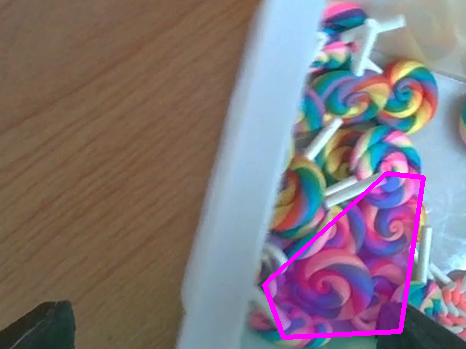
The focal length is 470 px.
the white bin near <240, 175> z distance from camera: 83 mm.
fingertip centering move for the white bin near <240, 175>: Right by 2 mm / up by 34 mm.
